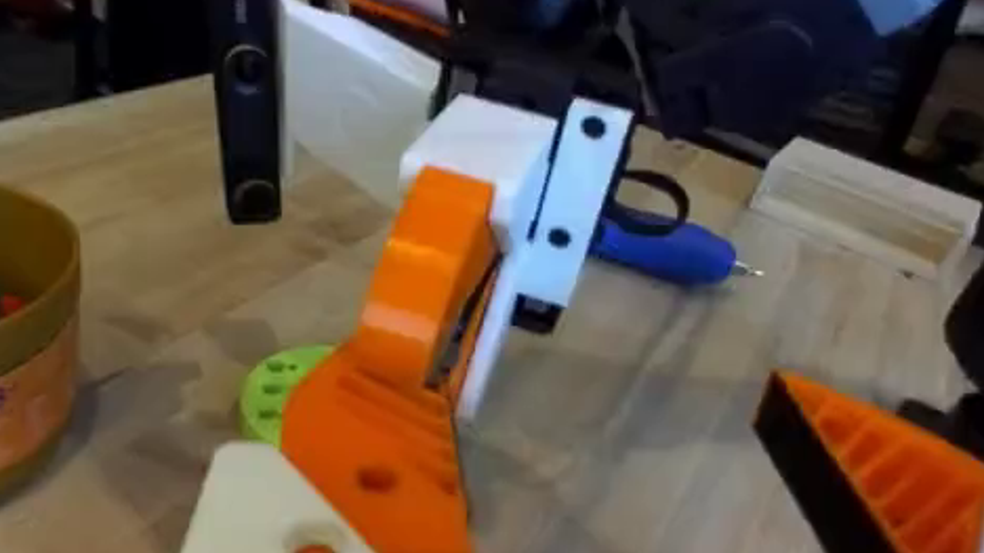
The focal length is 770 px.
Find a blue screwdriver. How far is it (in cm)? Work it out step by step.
Position in the image: (690, 257)
Edges: (670, 280), (689, 224)
Apparent size = sqrt((689 - 670)**2 + (280 - 224)**2) = 59 px
Physical size ~ 4.5 cm
Depth = focal length * physical size / apparent size = 770 * 4.5 / 59 = 58.7 cm
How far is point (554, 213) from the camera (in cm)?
25.3
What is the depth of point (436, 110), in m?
0.262
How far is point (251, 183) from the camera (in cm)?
36.5
